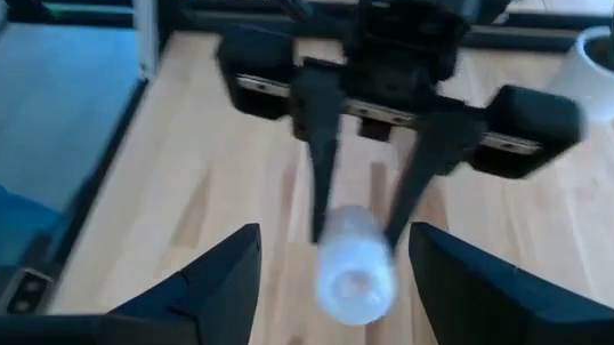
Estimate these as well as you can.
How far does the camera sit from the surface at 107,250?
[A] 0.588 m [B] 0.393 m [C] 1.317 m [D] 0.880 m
[B]
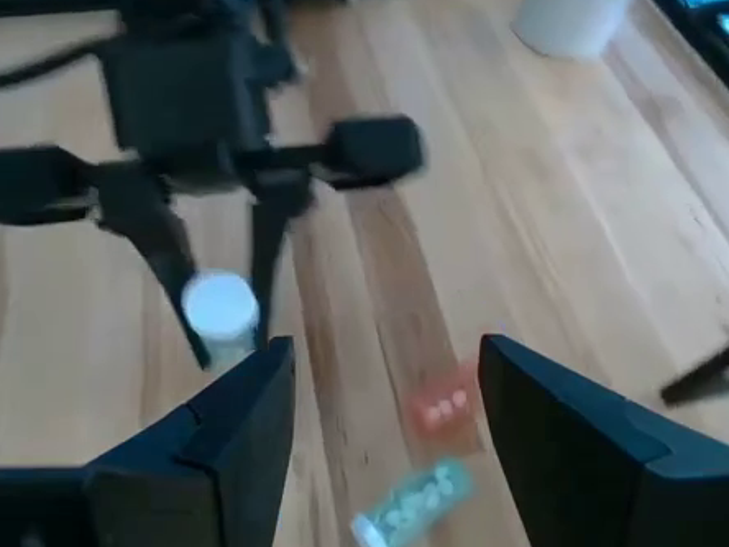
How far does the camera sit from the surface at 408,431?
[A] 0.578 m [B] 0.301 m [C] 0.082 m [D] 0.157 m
[B]
